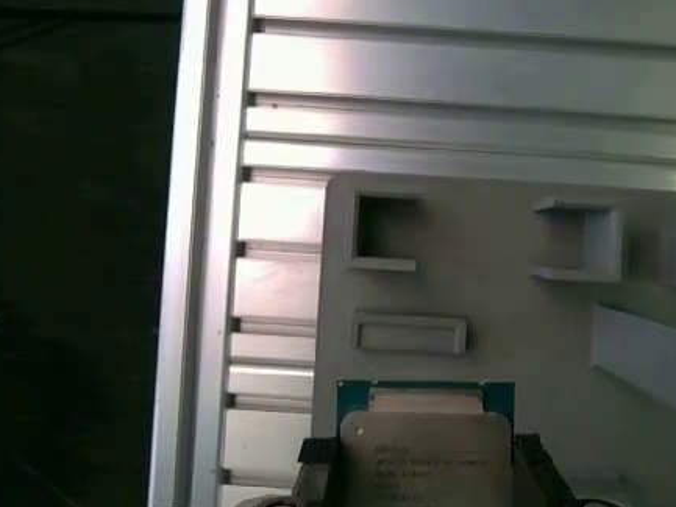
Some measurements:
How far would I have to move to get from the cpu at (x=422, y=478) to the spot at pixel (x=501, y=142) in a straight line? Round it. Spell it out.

Twenty-one centimetres

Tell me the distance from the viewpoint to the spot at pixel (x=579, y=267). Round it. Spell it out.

Thirty-one centimetres

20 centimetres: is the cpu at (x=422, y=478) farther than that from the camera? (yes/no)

No

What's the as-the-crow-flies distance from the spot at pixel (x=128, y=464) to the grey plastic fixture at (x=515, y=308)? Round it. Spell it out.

One hundred eight centimetres

